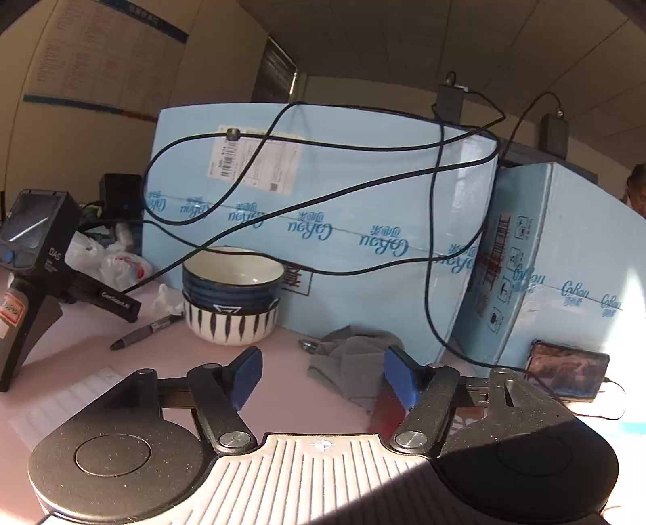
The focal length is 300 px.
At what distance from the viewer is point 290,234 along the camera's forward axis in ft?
1.156

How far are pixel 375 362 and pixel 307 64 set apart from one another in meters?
4.038

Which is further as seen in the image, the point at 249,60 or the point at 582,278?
the point at 249,60

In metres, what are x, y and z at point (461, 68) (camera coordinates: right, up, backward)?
(1.443, 2.212, -2.369)

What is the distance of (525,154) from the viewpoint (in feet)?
0.998

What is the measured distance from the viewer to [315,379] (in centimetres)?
28.6

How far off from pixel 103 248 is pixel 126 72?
170.9 centimetres

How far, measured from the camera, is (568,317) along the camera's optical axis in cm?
27.9

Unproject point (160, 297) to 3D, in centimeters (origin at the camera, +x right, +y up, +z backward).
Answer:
(-20.4, -2.3, -33.6)

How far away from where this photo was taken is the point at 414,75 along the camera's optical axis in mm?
2893

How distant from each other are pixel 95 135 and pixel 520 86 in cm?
374.5

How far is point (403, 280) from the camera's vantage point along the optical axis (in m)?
0.321

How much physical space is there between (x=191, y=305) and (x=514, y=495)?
0.987ft

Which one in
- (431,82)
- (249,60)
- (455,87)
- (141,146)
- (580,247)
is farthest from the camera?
(431,82)

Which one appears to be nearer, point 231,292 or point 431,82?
point 231,292

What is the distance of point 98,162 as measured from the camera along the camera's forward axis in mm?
1308

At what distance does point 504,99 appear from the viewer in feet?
8.733

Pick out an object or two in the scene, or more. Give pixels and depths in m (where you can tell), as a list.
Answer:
- large light-blue cardboard carton (357, 214): 0.324 m
- grey marker pen (145, 331): 0.281 m
- dark phone (569, 370): 0.278 m
- crumpled grey cloth (355, 360): 0.284 m
- dark-blue ribbed bowl (234, 283)
- pale pink table (170, 355): 0.264 m
